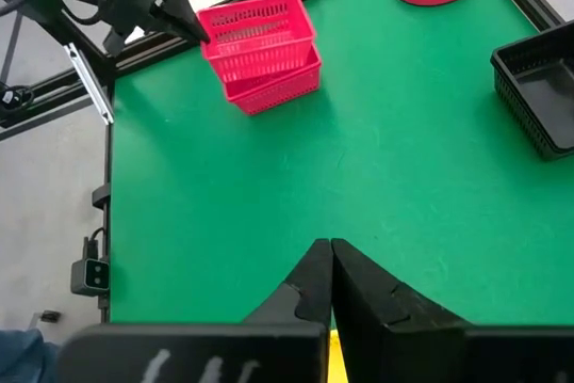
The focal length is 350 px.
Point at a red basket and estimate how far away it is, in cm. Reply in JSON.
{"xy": [259, 30], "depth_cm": 56.4}
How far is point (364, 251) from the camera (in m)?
0.425
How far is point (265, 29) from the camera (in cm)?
56.5
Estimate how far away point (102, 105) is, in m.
0.652
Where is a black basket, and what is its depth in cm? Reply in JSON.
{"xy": [564, 74], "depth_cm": 43.8}
